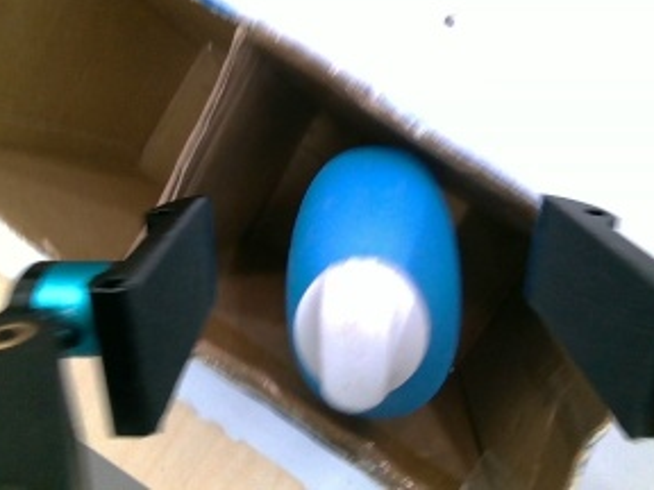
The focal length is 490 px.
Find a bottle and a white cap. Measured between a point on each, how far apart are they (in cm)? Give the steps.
Bottle: pixel (373, 289), depth ~ 12.5 cm
White cap: pixel (359, 325), depth ~ 12.3 cm
Difference across the image ~ 0.9 cm
Depth difference = 12.5 - 12.3 = 0.2 cm
Distance = sqrt(difference across the image**2 + depth difference**2) = sqrt(0.9**2 + 0.2**2) = 0.9 cm
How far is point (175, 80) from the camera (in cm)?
31.8
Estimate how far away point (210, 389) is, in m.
0.34
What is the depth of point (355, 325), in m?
0.12
